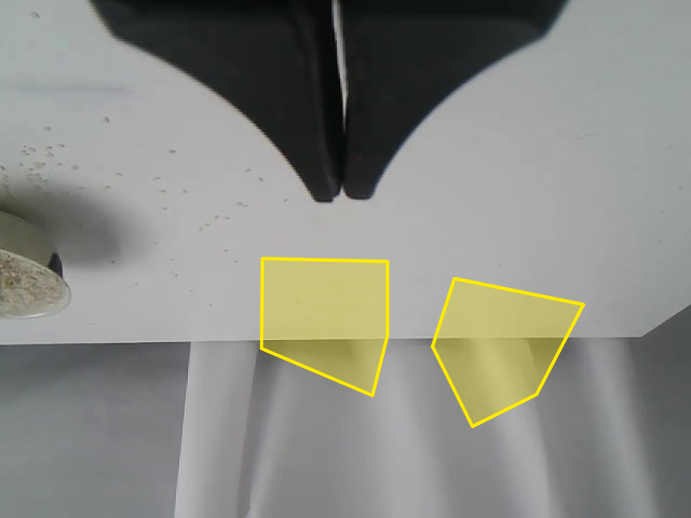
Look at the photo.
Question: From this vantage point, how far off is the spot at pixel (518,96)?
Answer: ~31.9 cm

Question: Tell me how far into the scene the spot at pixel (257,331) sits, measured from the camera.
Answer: ~65.3 cm

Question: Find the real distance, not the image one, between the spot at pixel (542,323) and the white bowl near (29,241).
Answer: ~54.0 cm

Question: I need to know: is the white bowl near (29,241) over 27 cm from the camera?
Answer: yep

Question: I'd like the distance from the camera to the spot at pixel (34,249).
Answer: ~38.6 cm

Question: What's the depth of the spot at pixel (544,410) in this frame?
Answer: ~66.5 cm

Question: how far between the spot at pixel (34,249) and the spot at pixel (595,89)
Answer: ~38.8 cm

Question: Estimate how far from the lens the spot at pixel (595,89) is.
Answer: ~31.5 cm

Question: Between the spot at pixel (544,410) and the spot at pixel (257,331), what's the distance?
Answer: ~36.9 cm

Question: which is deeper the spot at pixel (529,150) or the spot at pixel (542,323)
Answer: the spot at pixel (542,323)

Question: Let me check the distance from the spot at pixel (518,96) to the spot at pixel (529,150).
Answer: ~5.4 cm

